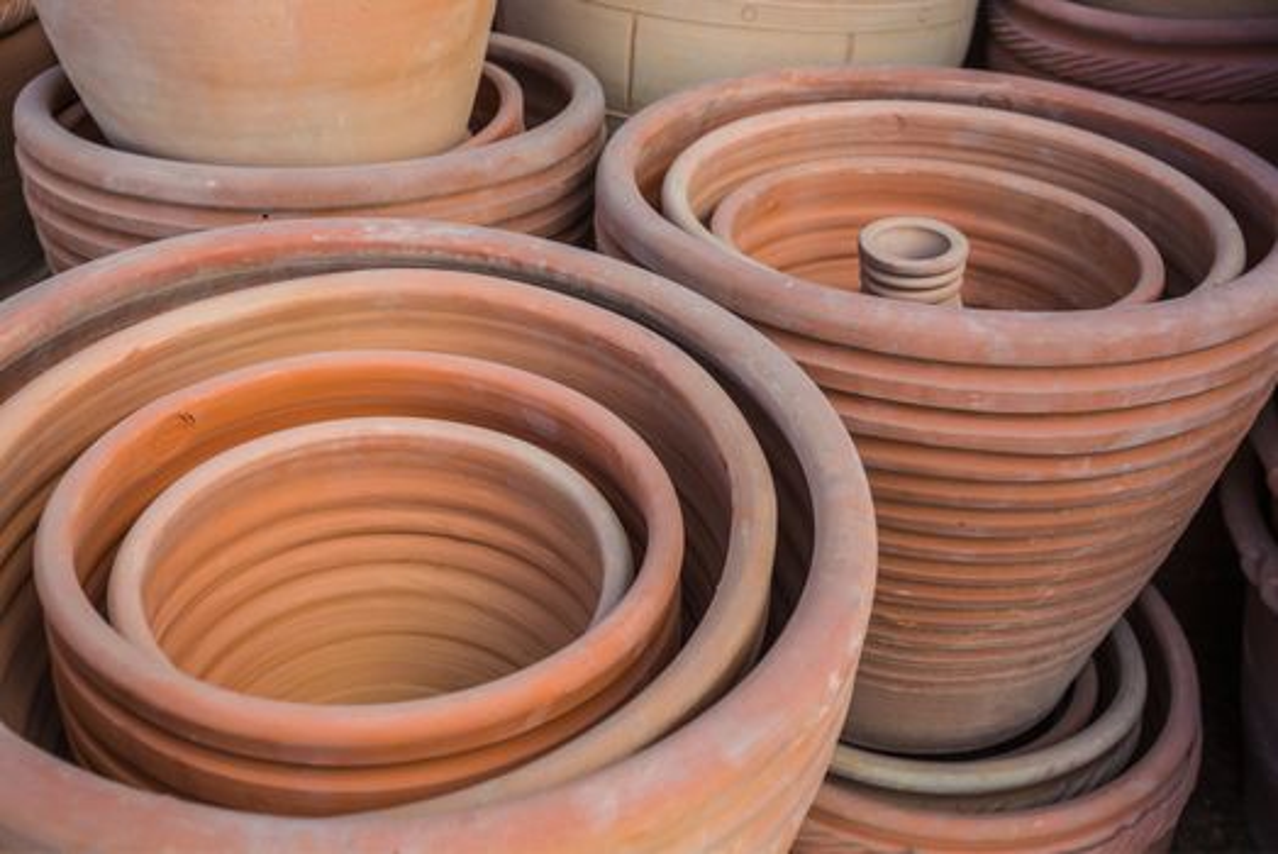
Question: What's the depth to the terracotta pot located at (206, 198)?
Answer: 52.3 in

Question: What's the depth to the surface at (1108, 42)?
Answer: 67.2 in

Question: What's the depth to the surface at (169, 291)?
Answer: 46.9 in

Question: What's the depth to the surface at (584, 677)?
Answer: 37.9 in

